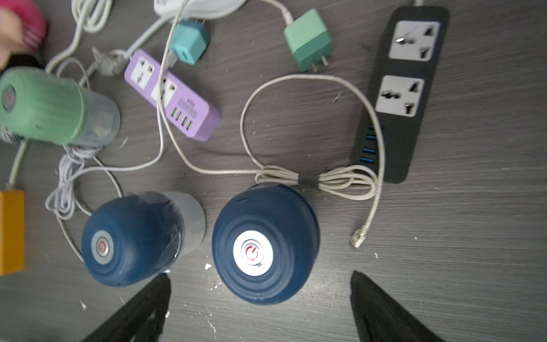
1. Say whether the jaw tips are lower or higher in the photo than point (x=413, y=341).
Higher.
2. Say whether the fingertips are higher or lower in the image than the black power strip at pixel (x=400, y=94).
Lower.
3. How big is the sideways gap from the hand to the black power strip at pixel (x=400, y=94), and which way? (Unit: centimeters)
Right by 12.9cm.
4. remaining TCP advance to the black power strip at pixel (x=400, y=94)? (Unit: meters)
Approximately 0.133m.
